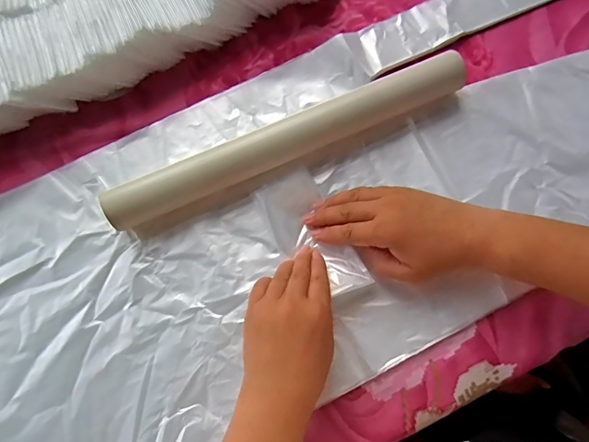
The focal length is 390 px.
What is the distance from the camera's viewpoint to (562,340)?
342 millimetres

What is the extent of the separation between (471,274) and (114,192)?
321 millimetres

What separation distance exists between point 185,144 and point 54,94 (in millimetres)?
135

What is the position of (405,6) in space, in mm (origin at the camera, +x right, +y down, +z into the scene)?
(122, -236, 426)

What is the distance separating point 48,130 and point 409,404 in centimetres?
43.9

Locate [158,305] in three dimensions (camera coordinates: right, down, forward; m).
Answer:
(-0.124, 0.077, 0.352)

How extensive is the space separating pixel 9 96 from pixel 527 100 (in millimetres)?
500

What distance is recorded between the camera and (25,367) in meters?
0.341

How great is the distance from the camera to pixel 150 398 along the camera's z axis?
0.332 m

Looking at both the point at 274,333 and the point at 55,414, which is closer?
the point at 274,333

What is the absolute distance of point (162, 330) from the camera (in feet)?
1.140

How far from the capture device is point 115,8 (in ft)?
1.215

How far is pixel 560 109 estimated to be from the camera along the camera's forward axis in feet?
1.273

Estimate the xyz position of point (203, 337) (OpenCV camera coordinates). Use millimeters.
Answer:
(-81, 103, 345)

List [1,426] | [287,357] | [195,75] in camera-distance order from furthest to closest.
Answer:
[195,75] > [1,426] > [287,357]

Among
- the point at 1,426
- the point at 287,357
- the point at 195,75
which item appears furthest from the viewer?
the point at 195,75

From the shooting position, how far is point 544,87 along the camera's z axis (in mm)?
392

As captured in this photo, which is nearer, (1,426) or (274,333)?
(274,333)

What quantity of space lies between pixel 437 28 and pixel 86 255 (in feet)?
1.384

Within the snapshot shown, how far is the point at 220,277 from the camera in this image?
358mm

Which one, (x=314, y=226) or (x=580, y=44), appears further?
(x=580, y=44)

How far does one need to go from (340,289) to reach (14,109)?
35.1 centimetres

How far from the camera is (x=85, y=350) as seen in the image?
343mm
